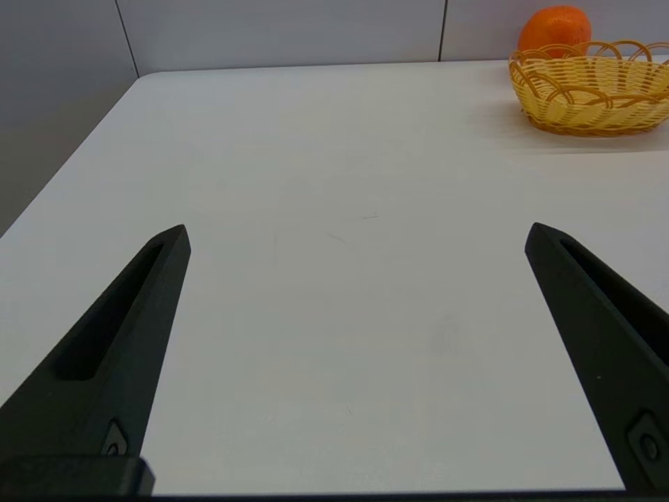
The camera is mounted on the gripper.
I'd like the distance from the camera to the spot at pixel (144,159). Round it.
42 cm, roughly.
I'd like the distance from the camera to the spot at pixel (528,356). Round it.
24 cm, roughly.
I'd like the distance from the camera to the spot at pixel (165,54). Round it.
59 cm, roughly.
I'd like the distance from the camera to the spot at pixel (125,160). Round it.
42 cm, roughly.
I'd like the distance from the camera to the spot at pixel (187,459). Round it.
20 cm, roughly.
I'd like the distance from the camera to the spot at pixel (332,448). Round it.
20 cm, roughly.
